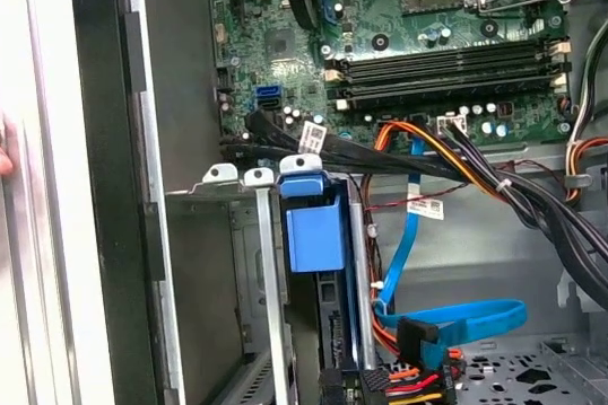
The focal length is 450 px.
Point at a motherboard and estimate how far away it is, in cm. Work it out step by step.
Location: (349, 37)
Opposite edges: (216, 43), (567, 43)
Size in the image = 567 - 216 = 351 px
Physical size ≈ 24.1 cm
Depth = focal length · physical size / size in the image = 450 · 24.1 / 351 = 30.9 cm
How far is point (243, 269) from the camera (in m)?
0.346
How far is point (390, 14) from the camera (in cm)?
31.6
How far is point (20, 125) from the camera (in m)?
0.369
